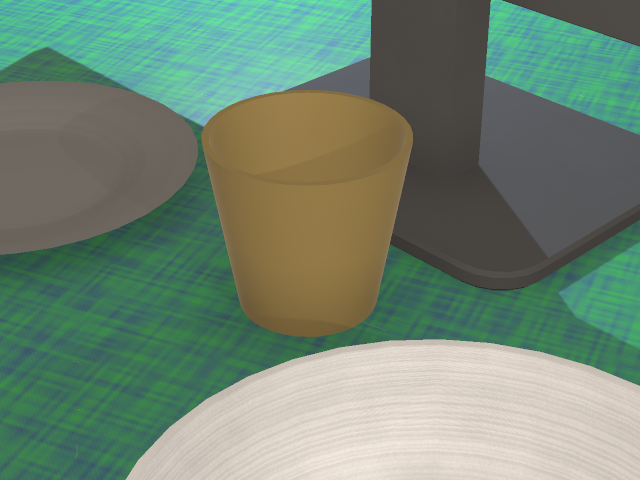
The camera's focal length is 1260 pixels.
(1) Tell me if the cup would slide into a 1.6 inches opening without touching the sides.
Solution: No.
(2) How long is the cup in reality, in inches?
Solution: 4.2 inches.
(3) i need the depth for the cup
(Unit: inches)
Solution: 19.6 inches.
